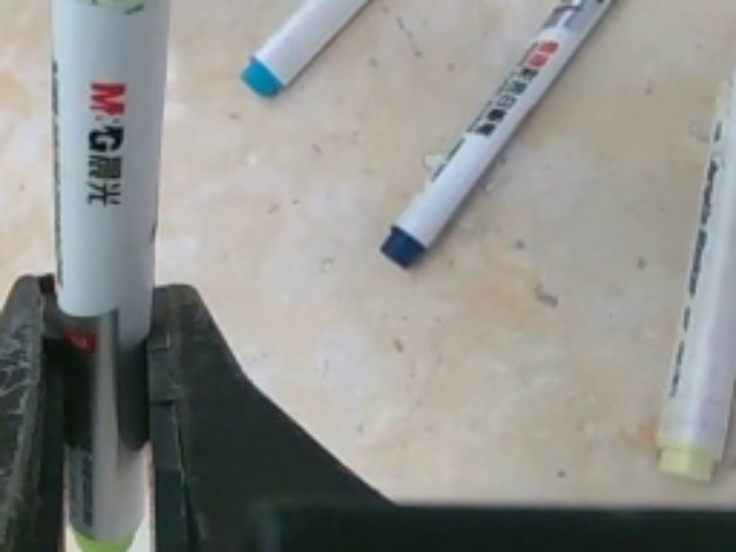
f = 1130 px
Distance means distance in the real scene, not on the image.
The estimated distance from the spot at [185, 337] to the spot at [357, 309] is 17.8 cm.
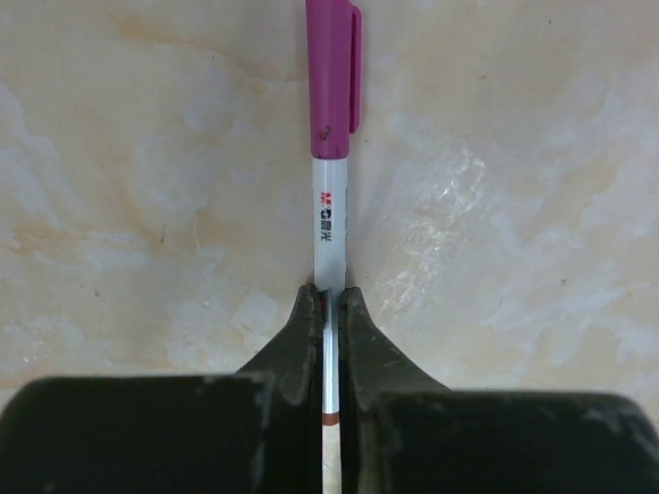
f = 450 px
The estimated distance from the spot at [163, 164] to the spot at [347, 158] is 5.5 cm.
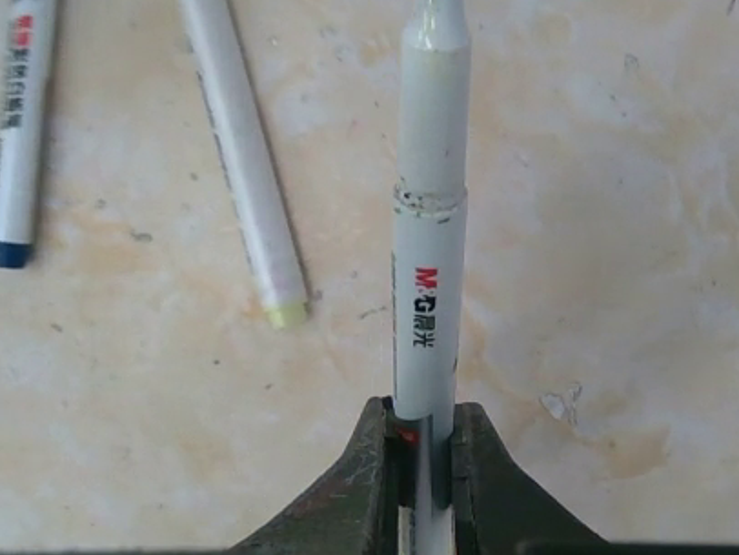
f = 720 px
The estimated distance from the spot at [252, 144] to the spot at [485, 202] is 6.5 cm.
